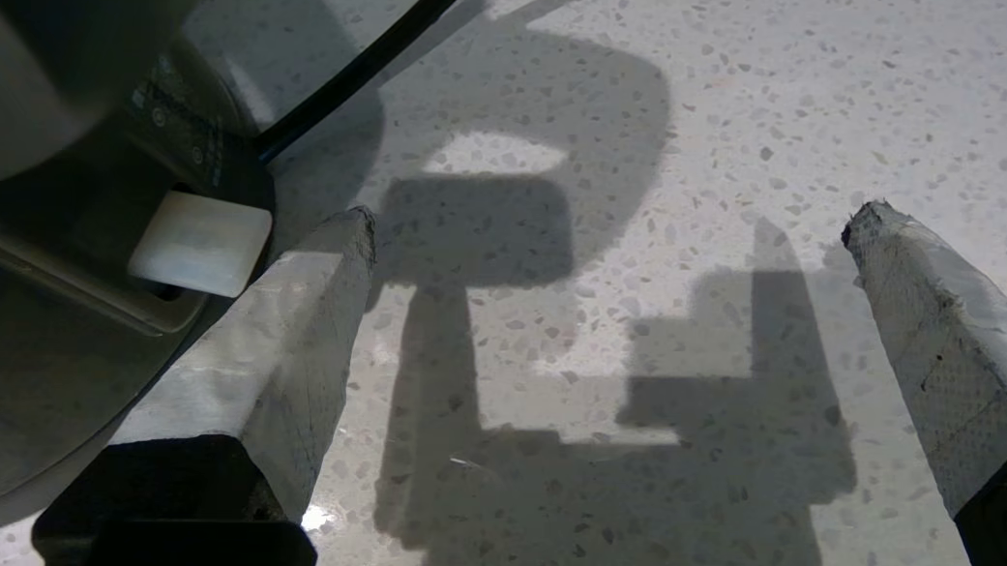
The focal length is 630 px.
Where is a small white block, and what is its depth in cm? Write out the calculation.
Location: (197, 249)
Endpoints: (190, 289), (209, 199)
Span in the image = sqrt((209 - 190)^2 + (289 - 199)^2) = 92 px
Real span ≈ 1.8 cm
Distance = focal length * real span / span in the image = 630 * 1.8 / 92 = 12.3 cm
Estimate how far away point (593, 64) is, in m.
0.20
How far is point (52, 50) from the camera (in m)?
0.06
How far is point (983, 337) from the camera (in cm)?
8.8
